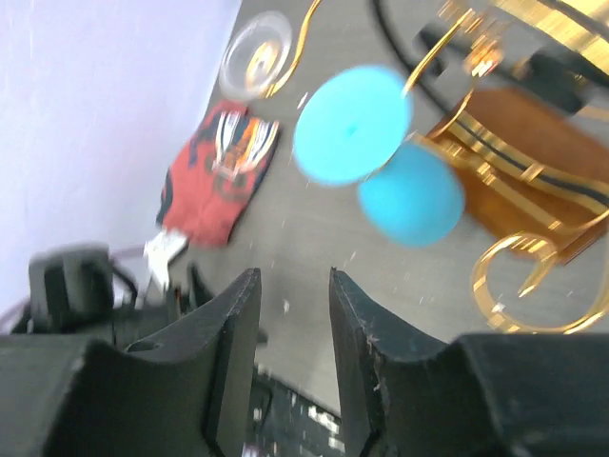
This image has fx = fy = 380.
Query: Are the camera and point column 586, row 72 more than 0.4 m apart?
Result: no
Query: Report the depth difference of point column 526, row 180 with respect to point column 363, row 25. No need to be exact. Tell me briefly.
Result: Roughly -0.18 m.
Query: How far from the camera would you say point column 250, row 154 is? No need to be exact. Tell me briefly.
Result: About 0.63 m from the camera.
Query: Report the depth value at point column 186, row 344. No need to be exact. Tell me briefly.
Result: About 0.08 m from the camera.
